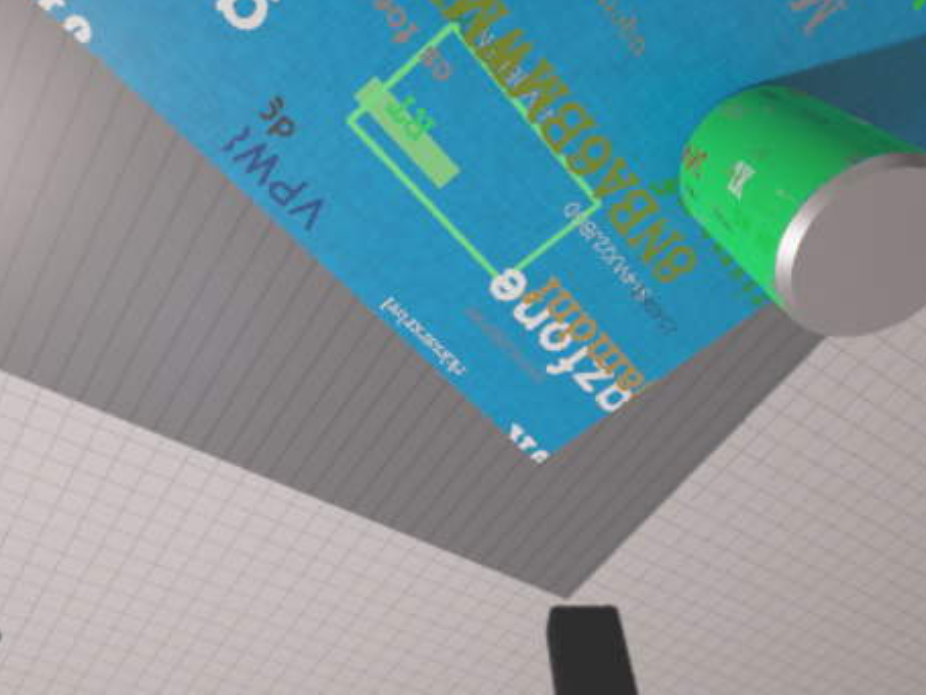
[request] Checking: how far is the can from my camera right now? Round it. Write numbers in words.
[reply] twenty-seven centimetres
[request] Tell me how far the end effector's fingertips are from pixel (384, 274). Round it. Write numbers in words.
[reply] twenty-nine centimetres
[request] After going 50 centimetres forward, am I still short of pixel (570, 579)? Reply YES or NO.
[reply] NO
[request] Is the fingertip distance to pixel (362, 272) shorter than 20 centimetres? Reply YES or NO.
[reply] NO
